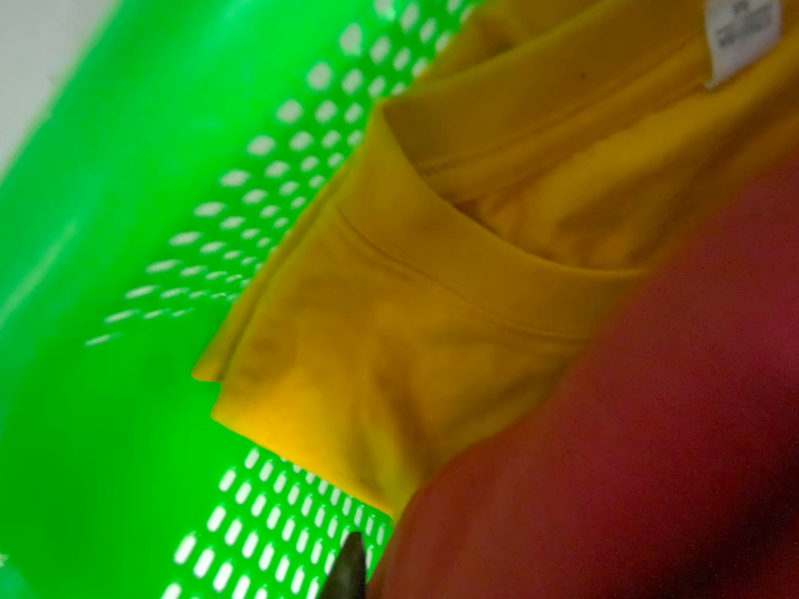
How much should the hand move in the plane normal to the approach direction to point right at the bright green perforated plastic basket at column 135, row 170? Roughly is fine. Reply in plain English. The in-plane displacement from the gripper axis to the bright green perforated plastic basket at column 135, row 170 amounts to 5 cm left and 8 cm up.
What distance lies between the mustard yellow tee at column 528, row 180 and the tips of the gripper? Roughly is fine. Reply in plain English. Measured at the fingertips, my distance to the mustard yellow tee at column 528, row 180 is 10 cm.
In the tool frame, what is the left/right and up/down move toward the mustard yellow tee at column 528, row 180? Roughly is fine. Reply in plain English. The alignment correction needed for the mustard yellow tee at column 528, row 180 in the end effector's frame is 3 cm right and 7 cm up.
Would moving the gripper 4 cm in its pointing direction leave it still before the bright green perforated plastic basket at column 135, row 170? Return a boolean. False
